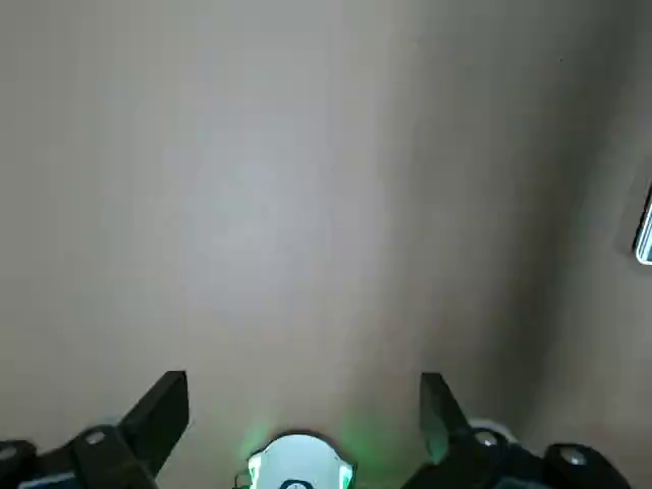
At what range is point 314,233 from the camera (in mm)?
590

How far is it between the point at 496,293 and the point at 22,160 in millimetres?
734

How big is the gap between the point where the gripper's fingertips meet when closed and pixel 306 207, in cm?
43.8

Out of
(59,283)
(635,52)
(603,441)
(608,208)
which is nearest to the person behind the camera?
(635,52)

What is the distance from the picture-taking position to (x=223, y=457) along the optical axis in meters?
0.730

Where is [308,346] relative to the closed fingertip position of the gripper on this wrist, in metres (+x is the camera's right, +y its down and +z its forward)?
(-0.024, 0.108, 0.494)

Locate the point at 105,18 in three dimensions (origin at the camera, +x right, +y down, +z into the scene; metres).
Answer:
(-0.289, -0.301, 0.509)

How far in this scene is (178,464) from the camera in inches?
29.06

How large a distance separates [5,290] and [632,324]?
39.57 inches

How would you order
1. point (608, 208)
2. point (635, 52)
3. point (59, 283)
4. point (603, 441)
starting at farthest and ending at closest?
point (603, 441), point (59, 283), point (608, 208), point (635, 52)

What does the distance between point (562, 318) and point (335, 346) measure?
14.28 inches

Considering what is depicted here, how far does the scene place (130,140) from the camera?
1.824 feet

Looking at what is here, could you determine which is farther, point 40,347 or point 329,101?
point 40,347

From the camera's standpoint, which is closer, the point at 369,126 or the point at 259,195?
the point at 369,126

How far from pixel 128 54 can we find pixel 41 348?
0.507 meters

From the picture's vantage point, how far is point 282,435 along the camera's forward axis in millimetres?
708

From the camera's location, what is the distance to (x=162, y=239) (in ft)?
1.973

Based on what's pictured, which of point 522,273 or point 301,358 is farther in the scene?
point 301,358

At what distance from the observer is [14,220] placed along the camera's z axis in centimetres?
59.9

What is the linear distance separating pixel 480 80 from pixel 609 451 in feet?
2.221

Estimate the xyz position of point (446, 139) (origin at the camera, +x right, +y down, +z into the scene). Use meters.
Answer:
(0.163, -0.153, 0.542)

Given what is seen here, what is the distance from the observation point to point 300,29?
1.659 feet

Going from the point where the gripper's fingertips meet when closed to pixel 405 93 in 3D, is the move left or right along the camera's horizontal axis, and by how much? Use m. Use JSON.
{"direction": "right", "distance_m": 0.113}

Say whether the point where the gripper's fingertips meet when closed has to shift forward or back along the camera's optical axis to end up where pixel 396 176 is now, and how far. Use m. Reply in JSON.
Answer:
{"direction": "forward", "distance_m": 0.404}

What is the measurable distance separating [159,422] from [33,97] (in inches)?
24.18

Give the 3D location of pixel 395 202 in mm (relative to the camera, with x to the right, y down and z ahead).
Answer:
(98, -69, 571)

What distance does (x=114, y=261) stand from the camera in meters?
0.615
